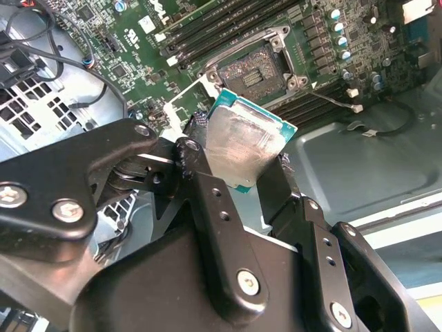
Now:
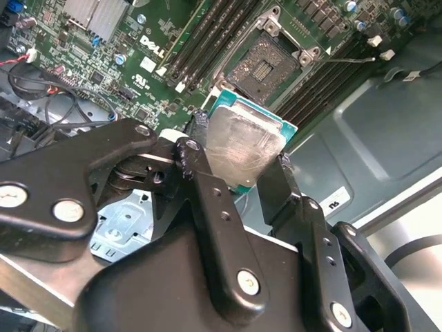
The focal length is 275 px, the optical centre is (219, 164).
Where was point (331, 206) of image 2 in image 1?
hidden
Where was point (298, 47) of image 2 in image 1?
[291, 70]
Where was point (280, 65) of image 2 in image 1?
[270, 80]
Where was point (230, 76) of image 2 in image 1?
[222, 70]
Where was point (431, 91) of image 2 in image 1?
[381, 151]
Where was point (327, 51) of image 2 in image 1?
[312, 85]
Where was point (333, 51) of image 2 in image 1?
[317, 87]
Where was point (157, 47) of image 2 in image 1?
[164, 12]
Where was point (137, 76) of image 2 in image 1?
[130, 31]
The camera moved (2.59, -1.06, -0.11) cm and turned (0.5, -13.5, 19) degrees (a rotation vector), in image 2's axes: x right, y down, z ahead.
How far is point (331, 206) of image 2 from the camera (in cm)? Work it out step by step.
In image 1: hidden, so can't triangulate
Estimated depth ≈ 23.5 cm
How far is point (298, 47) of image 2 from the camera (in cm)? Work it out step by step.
In image 1: (291, 70)
Lens distortion: small
With the camera's turn undone = (291, 70) rotated by (-0.5, 13.5, -19) degrees = (326, 34)
Parallax in x = 326 - 298 = 28 px
Pixels from centre = 326 - 219 = 107 px
Depth = (focal length · move right - pixels from centre · move ahead) / parallax = (275 · 2.59 - 107 · (-0.11)) / 28 = (712.25 - (-11.77)) / 28 = 724.02 / 28 = 25.9 cm
